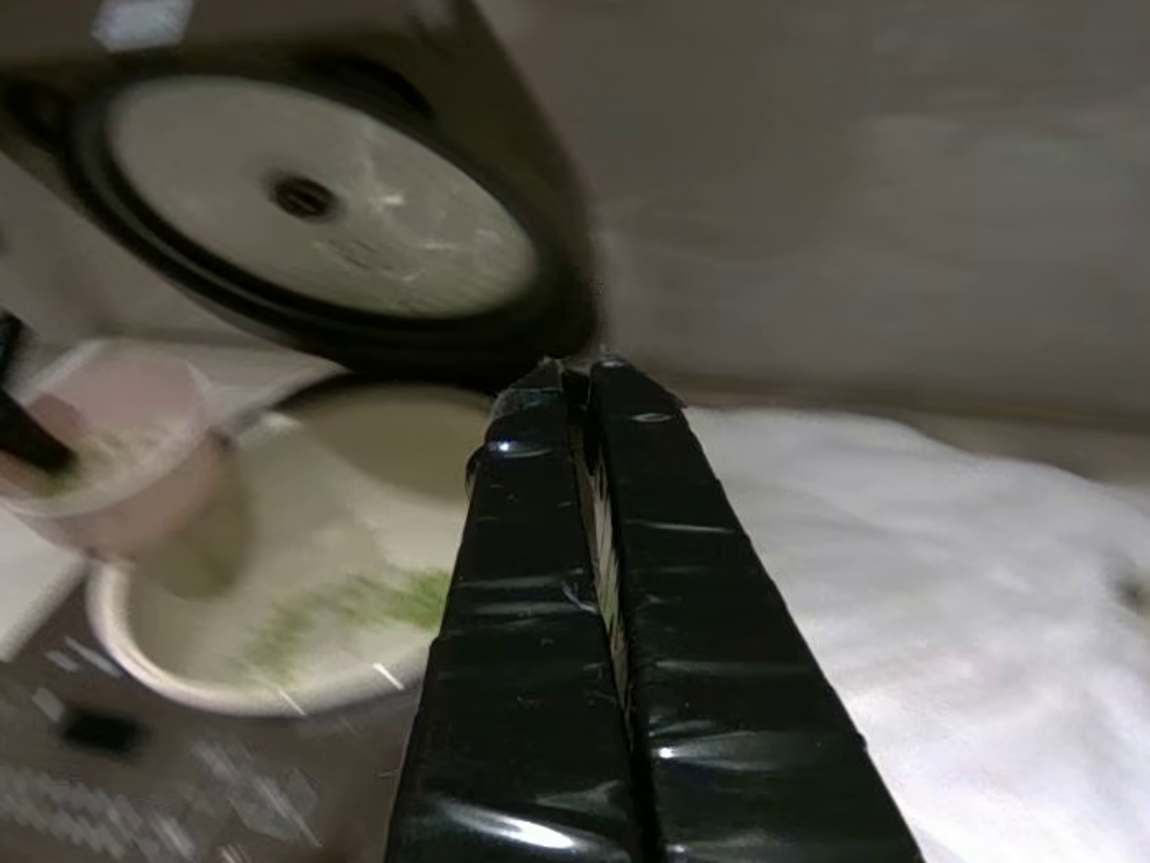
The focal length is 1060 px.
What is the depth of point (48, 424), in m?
0.558
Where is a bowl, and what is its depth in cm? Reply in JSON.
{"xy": [127, 407], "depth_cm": 57.1}
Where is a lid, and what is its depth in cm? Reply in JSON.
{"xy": [295, 196], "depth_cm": 52.0}
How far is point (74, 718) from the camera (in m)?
0.416
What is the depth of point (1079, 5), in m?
0.544
